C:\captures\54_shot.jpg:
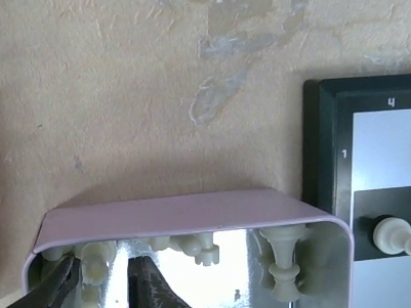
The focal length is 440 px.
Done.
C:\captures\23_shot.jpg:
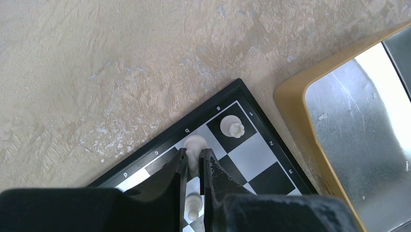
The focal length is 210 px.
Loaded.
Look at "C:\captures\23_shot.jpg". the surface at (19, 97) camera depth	18 cm.
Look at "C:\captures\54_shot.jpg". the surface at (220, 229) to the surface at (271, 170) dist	6 cm.
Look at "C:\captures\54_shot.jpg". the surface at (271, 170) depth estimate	20 cm.
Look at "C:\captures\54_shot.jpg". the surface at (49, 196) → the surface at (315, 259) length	11 cm.
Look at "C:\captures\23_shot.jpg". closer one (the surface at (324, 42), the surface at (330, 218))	The surface at (330, 218).
